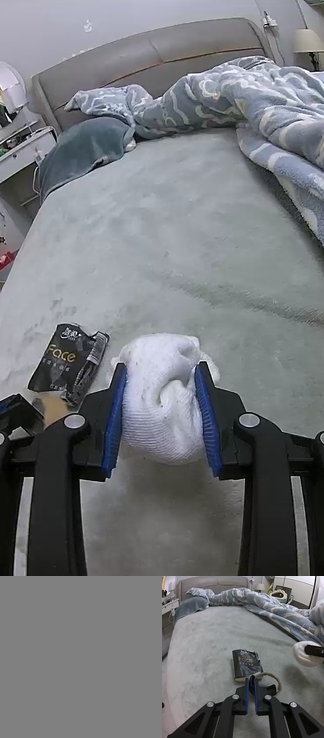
<question>What's the camera's distance to the balled white cloth seen at (305, 658)? (in inches)</question>
<answer>approx. 5.0 in</answer>
<question>Has the bed seen at (224, 634) got more than 20 in of space between it and the camera?</question>
<answer>no</answer>
<question>Can you see whether the rumpled blue patterned blanket seen at (299, 615) or the spot at pixel (189, 669) is farther from the camera?</question>
<answer>the rumpled blue patterned blanket seen at (299, 615)</answer>
